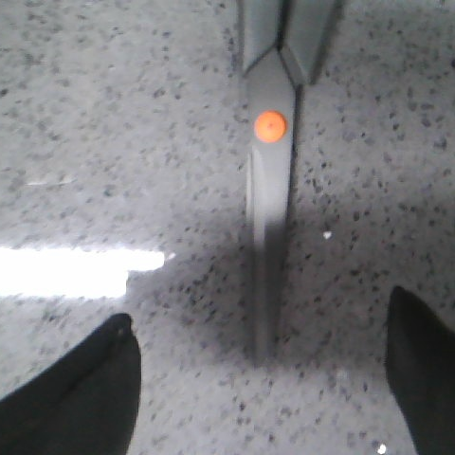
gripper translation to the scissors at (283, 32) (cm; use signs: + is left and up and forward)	-1, +7, +6
